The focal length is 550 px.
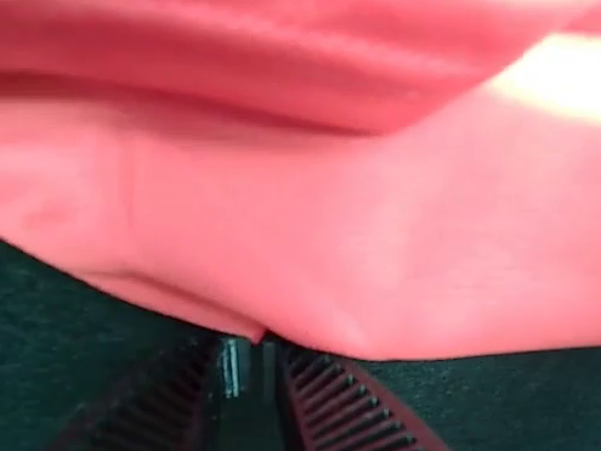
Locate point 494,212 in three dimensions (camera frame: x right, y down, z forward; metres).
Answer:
(0.043, -0.003, 0.123)

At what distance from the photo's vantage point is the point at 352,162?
0.115m

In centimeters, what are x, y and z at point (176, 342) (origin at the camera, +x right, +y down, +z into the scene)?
(-2.6, 2.4, 11.5)

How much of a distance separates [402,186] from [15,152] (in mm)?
76

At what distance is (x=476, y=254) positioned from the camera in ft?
0.407

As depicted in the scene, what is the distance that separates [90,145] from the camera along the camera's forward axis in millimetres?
104

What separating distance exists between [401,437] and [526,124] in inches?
2.77

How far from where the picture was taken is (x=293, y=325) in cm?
11.6

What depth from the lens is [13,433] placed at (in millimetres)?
134

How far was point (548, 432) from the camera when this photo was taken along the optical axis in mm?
155

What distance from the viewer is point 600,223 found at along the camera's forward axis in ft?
0.409

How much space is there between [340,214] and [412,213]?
16 mm

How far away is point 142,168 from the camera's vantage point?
10.7 cm

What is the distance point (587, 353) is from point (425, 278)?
0.052m

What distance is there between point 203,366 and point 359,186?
48 millimetres

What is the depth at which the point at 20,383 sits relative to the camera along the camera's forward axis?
0.126 metres

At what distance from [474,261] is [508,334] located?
0.75 inches

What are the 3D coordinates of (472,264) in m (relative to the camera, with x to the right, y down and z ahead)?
(0.039, 0.009, 0.124)
